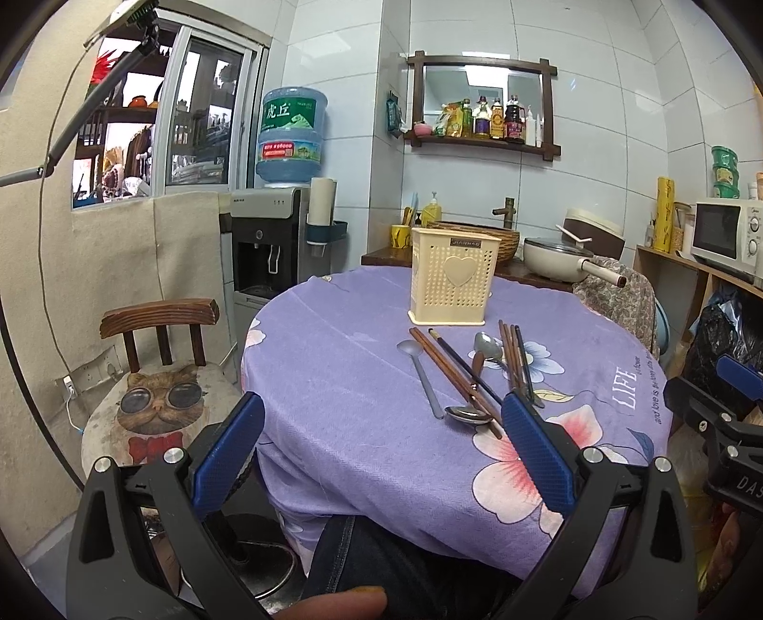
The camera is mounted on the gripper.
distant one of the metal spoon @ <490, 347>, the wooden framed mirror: the wooden framed mirror
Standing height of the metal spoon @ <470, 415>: 1.6 cm
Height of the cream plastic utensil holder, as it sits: 14.3 cm
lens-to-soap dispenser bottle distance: 134.0 cm
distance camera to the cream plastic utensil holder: 45.8 cm
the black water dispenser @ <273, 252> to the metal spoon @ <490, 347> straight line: 86.4 cm
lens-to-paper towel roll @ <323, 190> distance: 91.9 cm
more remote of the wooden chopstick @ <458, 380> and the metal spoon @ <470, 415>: the wooden chopstick
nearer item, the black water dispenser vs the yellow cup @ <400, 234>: the black water dispenser
